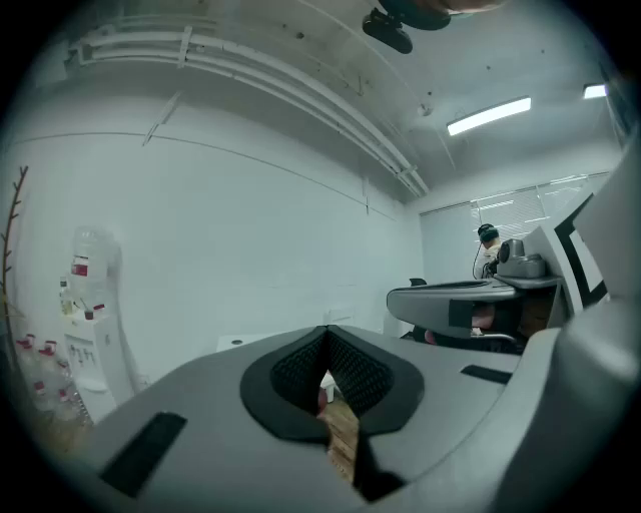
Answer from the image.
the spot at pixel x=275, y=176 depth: 1194 millimetres.
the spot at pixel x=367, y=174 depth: 2034 millimetres.
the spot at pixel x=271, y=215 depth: 1147 millimetres.
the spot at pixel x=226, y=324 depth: 864 millimetres.
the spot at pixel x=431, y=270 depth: 2274 millimetres.
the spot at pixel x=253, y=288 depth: 1010 millimetres.
